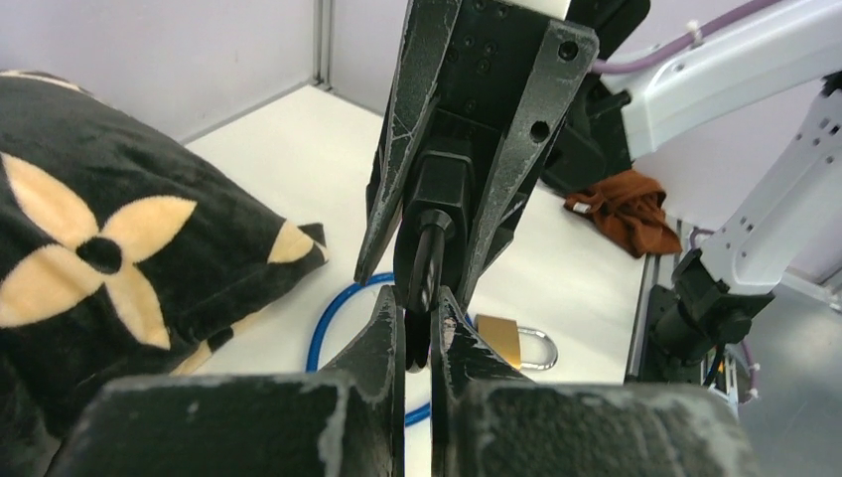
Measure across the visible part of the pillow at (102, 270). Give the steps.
True span ≈ 23.8 cm
Edges: (30, 395), (177, 143)
Span in pixels = √((177 − 30)² + (395 − 143)²) = 292 px
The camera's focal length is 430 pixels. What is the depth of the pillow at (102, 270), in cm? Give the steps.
Distance from the camera = focal length × true span ÷ span in pixels = 430 × 23.8 ÷ 292 = 35.0 cm
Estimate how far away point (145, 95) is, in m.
0.604
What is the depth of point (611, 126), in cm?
28.4
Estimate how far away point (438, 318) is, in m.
0.109
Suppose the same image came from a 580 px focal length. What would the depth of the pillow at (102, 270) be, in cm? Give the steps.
Distance from the camera = focal length × true span ÷ span in pixels = 580 × 23.8 ÷ 292 = 47.3 cm
